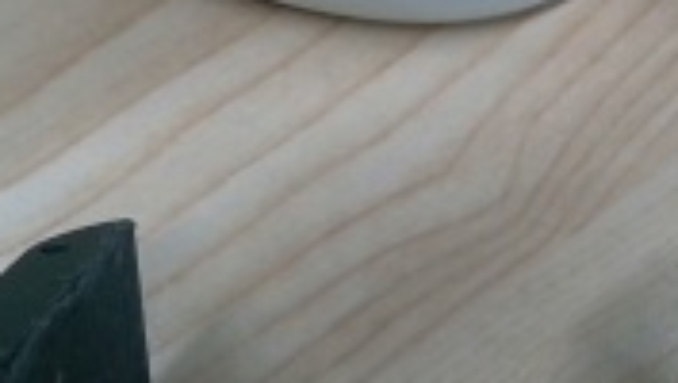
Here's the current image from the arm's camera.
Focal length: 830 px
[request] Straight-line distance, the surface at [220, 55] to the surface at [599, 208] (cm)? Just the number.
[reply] 6.2
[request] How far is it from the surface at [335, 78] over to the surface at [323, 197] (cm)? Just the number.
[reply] 2.1
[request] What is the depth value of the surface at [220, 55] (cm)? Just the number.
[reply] 13.3
